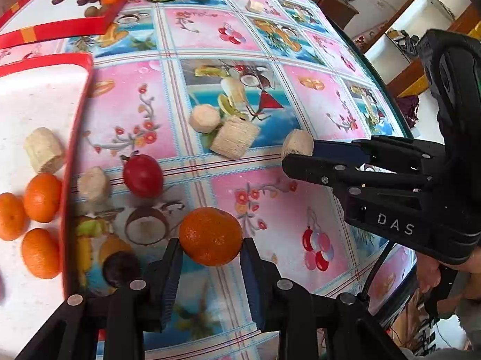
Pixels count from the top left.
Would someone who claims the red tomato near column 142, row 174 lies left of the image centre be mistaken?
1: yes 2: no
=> 2
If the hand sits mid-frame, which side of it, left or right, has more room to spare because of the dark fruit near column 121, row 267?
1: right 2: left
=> 1
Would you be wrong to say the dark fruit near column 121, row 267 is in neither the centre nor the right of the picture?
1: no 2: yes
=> 1
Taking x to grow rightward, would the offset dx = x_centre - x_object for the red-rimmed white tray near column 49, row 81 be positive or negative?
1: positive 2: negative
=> 1
